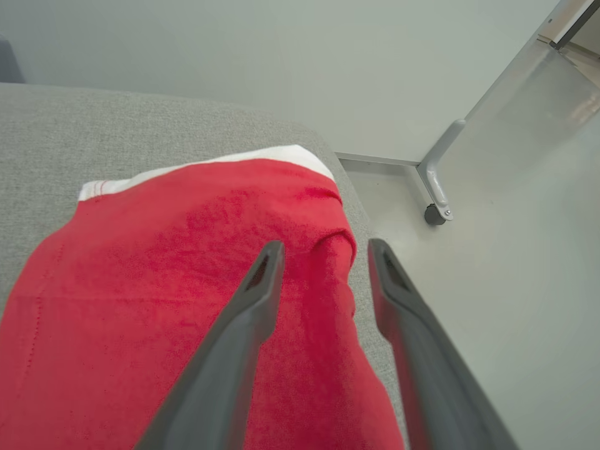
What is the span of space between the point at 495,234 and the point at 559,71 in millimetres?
2718

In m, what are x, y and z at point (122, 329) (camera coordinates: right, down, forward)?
(-0.083, 0.049, 0.146)

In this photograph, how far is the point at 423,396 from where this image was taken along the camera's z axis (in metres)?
0.06

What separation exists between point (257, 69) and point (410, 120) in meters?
0.41

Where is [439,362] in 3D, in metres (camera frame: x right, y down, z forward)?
(0.031, 0.030, 0.066)

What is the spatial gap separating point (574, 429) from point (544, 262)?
0.53 meters

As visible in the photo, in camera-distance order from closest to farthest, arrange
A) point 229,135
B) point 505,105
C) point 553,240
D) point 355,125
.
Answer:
point 229,135, point 355,125, point 553,240, point 505,105

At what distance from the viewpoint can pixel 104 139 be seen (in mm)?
252

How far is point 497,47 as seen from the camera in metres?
0.65

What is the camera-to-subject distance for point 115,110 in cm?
27.9

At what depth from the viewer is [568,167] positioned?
1480 millimetres

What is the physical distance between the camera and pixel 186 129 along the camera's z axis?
0.29m

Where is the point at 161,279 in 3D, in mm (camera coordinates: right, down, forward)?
(-72, 28, 162)

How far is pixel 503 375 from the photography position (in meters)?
0.68

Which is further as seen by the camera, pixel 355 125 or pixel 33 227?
pixel 355 125

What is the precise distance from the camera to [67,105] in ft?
0.87

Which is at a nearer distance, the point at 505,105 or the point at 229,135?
the point at 229,135

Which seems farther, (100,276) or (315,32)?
(315,32)

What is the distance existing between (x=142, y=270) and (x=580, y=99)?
3.29 metres

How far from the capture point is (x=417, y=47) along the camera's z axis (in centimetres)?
62.2

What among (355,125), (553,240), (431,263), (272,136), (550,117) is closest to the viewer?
(272,136)

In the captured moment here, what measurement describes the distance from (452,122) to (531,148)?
39.91 inches

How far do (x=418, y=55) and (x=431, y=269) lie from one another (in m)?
0.54
